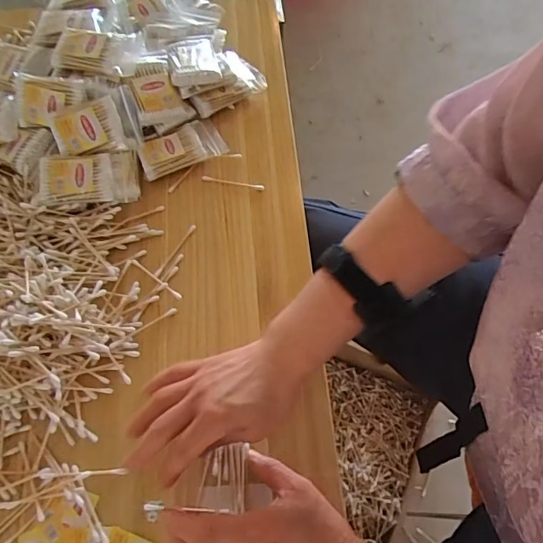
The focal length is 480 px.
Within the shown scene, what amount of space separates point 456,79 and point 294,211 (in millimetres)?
982

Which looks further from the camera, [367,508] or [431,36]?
[431,36]

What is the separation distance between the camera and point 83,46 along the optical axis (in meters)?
0.529

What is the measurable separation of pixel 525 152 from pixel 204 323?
1.037ft

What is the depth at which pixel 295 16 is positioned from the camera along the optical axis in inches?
51.18

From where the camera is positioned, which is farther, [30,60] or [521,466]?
[30,60]

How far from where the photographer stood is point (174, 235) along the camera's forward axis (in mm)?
519

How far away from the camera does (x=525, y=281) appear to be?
273mm

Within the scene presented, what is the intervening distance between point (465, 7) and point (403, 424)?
1.156 metres

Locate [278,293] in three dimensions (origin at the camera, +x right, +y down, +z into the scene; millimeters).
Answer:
(8, 23, 500)

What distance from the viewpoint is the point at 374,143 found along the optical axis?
3.834 ft

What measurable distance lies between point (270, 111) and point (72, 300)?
331 mm

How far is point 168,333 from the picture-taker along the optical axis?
47.3cm

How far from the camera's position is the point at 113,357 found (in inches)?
18.03

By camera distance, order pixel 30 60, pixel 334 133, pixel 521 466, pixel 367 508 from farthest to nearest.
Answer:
pixel 334 133
pixel 367 508
pixel 30 60
pixel 521 466

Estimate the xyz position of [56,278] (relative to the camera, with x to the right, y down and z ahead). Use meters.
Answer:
(-0.206, 0.007, 0.462)

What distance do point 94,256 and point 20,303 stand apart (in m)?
0.086

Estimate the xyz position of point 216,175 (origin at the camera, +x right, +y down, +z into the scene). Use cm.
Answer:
(-6.3, -11.0, 55.0)

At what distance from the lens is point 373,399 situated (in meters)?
0.904

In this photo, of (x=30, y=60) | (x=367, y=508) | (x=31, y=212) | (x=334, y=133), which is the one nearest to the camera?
(x=31, y=212)

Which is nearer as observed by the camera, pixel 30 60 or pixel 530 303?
pixel 530 303

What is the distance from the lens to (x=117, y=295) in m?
0.483

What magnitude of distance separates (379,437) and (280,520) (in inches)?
22.17
